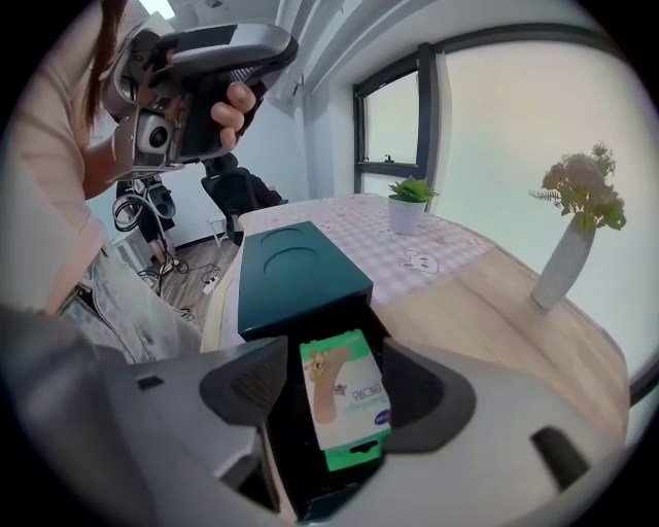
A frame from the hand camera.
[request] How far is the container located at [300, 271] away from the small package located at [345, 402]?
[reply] ~157 mm
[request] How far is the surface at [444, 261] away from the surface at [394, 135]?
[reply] ~1318 mm
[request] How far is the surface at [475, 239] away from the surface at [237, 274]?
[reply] ~696 mm
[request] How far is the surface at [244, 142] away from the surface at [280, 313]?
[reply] ~2658 mm
